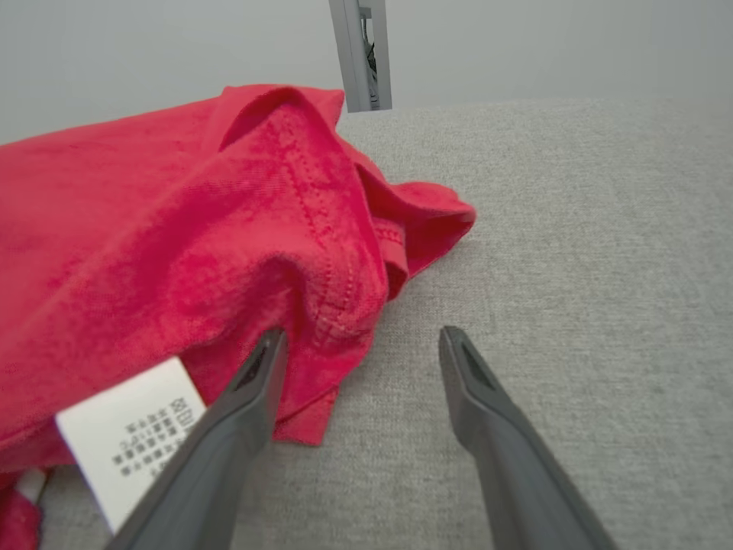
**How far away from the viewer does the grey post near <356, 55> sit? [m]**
Approximately 0.532 m

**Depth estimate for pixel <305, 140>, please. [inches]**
Approximately 4.3 in

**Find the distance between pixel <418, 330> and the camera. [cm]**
Approximately 12.8 cm

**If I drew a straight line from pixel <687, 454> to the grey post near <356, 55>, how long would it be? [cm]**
Approximately 56.6 cm

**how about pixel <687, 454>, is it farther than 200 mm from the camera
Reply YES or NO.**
NO

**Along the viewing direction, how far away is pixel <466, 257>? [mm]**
Approximately 152 mm

